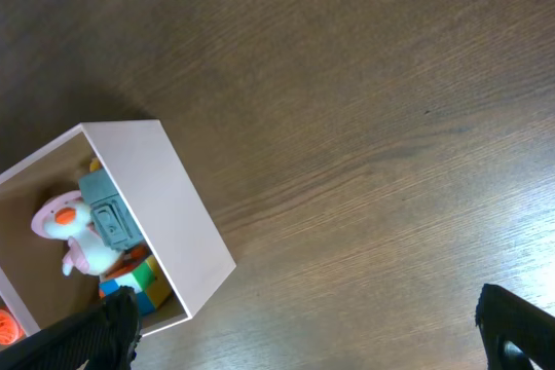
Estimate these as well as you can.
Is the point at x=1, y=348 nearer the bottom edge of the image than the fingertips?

yes

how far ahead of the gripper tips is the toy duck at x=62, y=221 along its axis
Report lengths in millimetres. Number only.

235

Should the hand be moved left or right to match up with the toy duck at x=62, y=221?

left

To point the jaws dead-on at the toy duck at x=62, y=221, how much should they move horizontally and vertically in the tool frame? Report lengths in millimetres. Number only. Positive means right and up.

-259, -114

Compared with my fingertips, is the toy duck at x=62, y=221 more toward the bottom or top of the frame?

top

